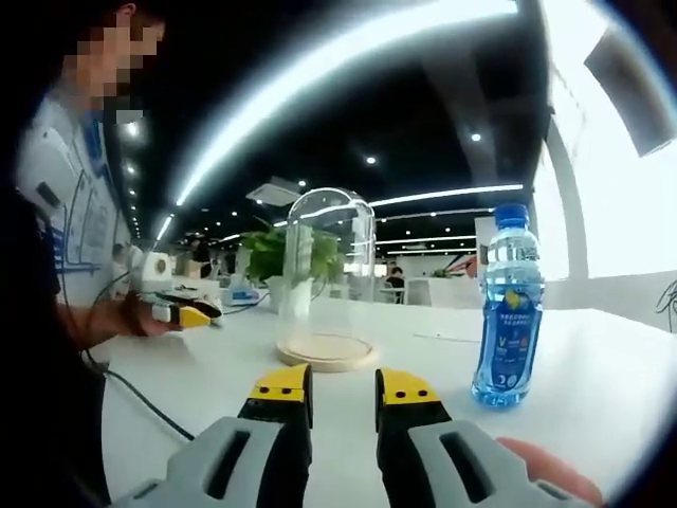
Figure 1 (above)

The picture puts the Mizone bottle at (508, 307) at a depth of 16.2 cm.
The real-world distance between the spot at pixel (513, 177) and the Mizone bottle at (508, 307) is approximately 414.8 cm.
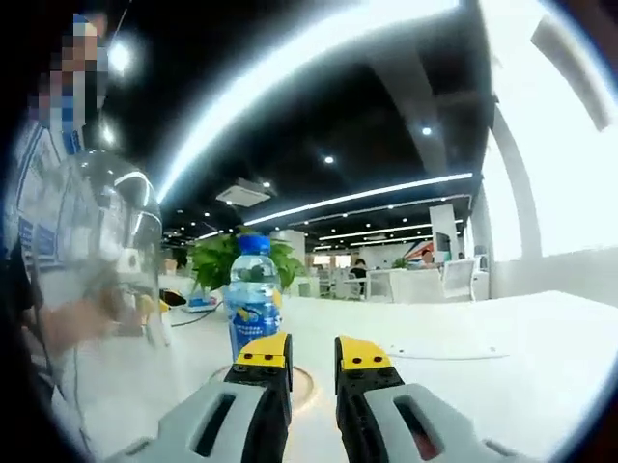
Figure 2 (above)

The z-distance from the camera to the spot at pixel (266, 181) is 380.8 cm.
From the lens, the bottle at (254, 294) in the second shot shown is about 22.0 cm away.
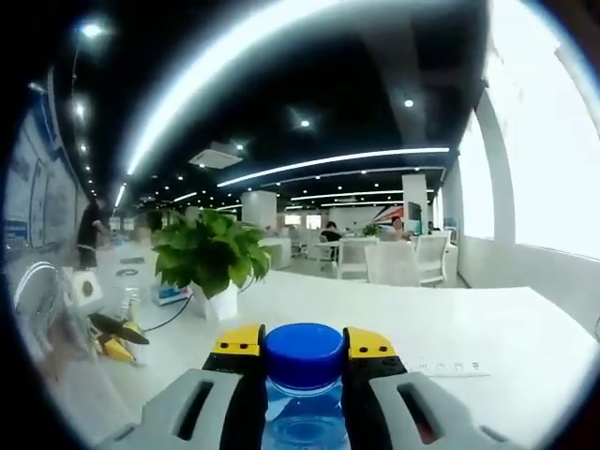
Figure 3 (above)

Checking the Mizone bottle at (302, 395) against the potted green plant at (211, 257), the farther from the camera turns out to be the potted green plant.
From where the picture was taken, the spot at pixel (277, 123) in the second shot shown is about 242.8 cm away.
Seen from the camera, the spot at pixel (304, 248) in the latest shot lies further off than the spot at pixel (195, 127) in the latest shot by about 247.5 cm.
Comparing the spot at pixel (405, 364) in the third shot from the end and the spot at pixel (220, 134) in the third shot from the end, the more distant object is the spot at pixel (220, 134) in the third shot from the end.
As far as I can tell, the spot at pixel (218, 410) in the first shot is 14.5 cm from the camera.
